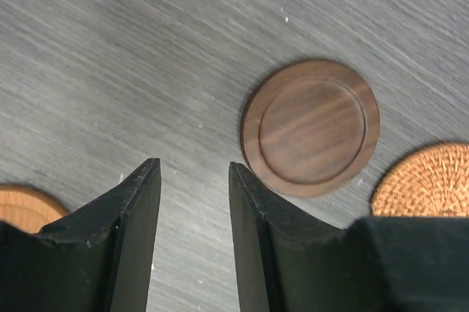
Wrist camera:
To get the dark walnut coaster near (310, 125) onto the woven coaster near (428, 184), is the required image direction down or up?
down
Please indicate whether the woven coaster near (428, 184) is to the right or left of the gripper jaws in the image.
right
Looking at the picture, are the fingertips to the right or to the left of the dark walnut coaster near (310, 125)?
left
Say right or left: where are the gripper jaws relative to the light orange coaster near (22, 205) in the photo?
right
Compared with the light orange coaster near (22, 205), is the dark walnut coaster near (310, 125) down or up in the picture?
up
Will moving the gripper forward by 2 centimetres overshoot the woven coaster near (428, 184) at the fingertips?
no
